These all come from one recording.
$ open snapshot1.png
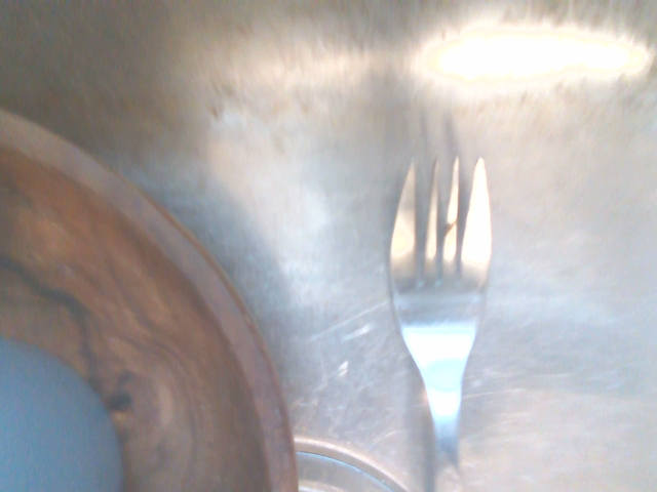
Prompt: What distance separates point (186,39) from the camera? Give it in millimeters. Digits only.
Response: 179

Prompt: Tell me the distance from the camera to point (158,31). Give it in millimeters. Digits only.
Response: 179

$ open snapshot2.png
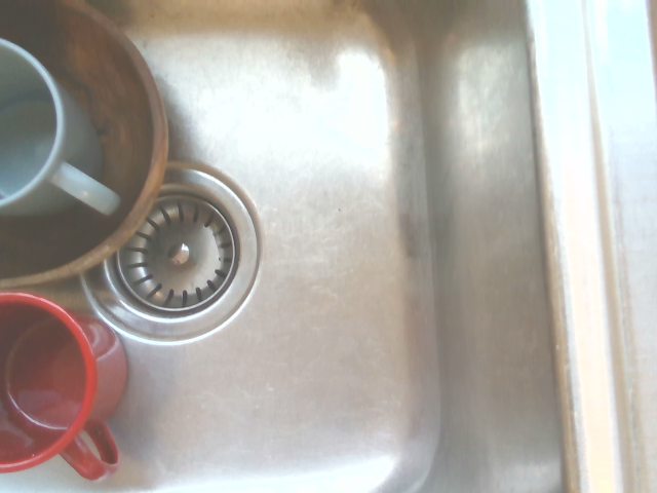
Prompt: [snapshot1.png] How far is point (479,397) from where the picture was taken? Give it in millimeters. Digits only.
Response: 192

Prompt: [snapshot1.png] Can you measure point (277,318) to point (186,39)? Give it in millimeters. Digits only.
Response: 86

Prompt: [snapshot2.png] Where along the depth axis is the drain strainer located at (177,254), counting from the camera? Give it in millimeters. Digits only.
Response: 420

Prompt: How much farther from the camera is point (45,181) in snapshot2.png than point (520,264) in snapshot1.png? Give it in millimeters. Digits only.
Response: 143

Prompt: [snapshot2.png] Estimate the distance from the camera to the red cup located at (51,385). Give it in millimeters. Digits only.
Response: 395

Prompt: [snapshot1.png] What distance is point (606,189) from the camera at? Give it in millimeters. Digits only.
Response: 184

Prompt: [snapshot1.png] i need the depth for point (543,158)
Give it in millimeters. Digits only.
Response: 183

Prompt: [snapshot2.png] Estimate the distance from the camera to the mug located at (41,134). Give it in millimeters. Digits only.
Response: 401

